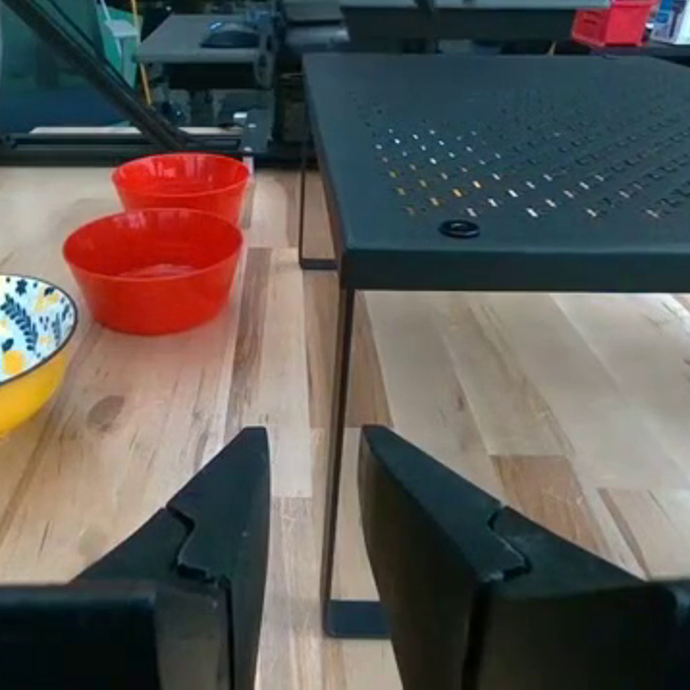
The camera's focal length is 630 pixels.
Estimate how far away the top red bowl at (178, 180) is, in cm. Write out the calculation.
Actual size ≈ 11.0 cm
Edges: (112, 173), (244, 192)
Apparent size = √((244 - 112)² + (192 - 173)²) = 133 px
Distance from the camera = focal length × actual size / apparent size = 630 × 11.0 / 133 = 52.1 cm
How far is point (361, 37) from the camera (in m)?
0.632
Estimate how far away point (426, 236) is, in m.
0.153
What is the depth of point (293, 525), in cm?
27.3
